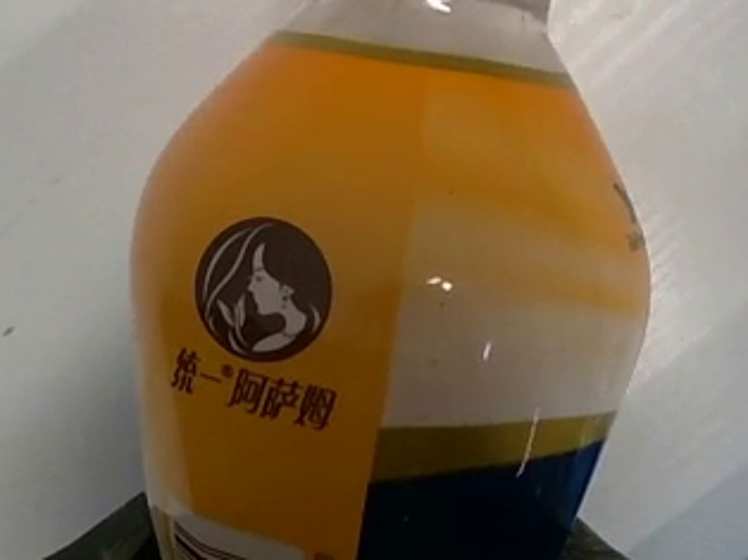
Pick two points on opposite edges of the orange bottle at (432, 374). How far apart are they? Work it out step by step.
Real size ≈ 5.1 cm
Opposite edges: (140, 385), (633, 367)
Apparent size = √((633 - 140)² + (385 - 367)²) = 493 px
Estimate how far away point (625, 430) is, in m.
0.165
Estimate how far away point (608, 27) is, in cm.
13.8
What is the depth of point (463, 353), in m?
0.082
